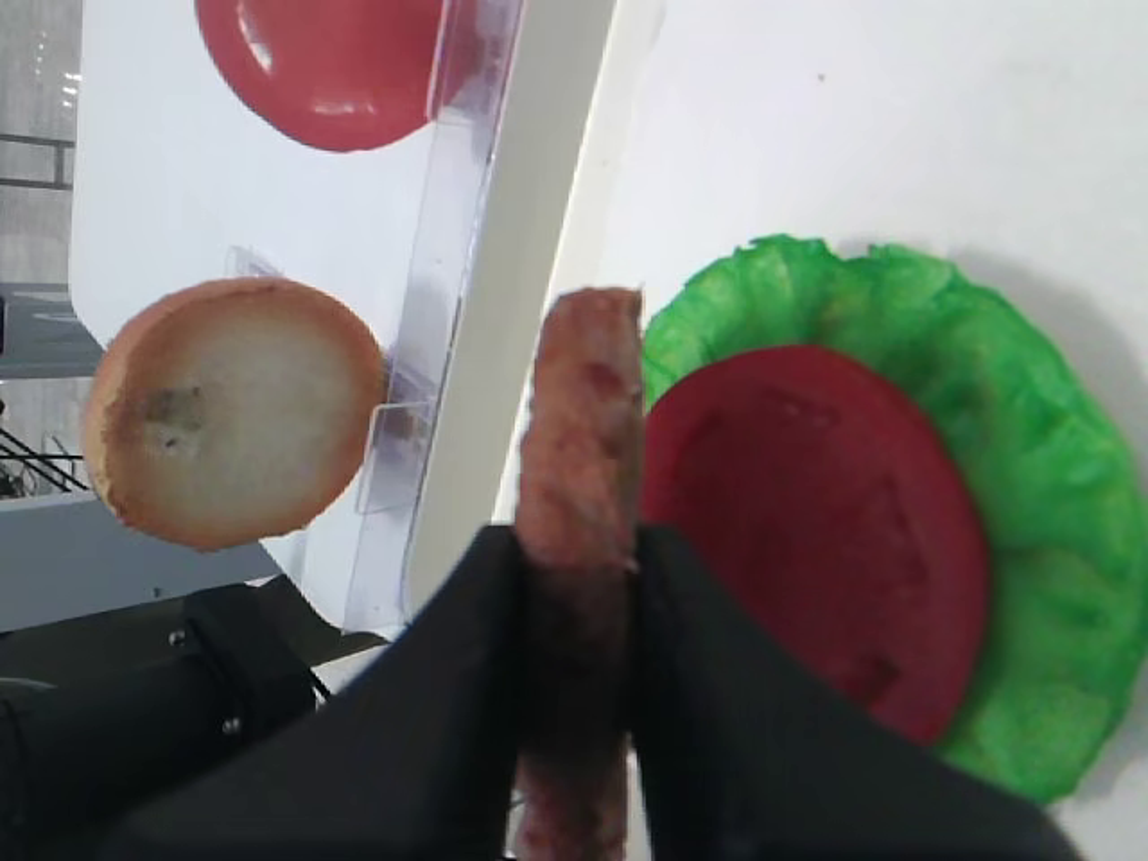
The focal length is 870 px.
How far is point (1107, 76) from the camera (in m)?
0.15
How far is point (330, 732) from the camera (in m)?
0.07
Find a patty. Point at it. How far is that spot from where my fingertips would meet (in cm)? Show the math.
Where the fingertips would meet: pixel (575, 582), depth: about 12.2 cm
Patty: pixel (578, 431), depth: about 10.3 cm
Forward = object depth - fingertip depth = 10.3 - 12.2 = -1.9 cm
Right of the fingertips: about 0.0 cm
Down from the fingertips: about -2.2 cm
Distance = sqrt(forward^2 + right^2 + down^2) = sqrt((-1.9)^2 + 0.0^2 + (-2.2)^2) = 2.9 cm
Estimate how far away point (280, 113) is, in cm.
24.3
